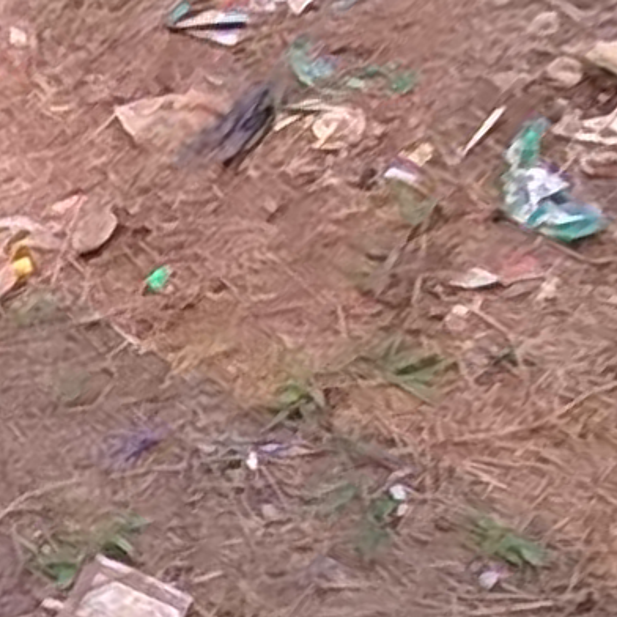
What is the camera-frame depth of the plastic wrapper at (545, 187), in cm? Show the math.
Opposite edges: (525, 122), (593, 236)
Actual size across the line of sight ≈ 9.7 cm
Apparent size = √((593 − 525)² + (236 − 122)²) = 133 px
Focal length ≈ 1140 px
Depth = focal length × actual size ÷ apparent size = 1140 × 9.7 ÷ 133 = 83.1 cm
